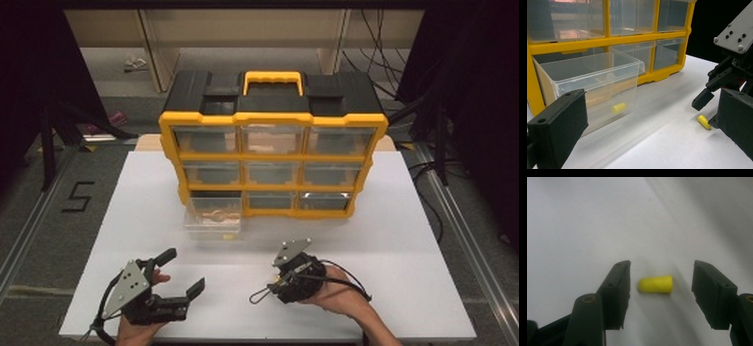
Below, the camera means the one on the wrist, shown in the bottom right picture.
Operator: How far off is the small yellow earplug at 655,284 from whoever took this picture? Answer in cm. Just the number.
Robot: 11
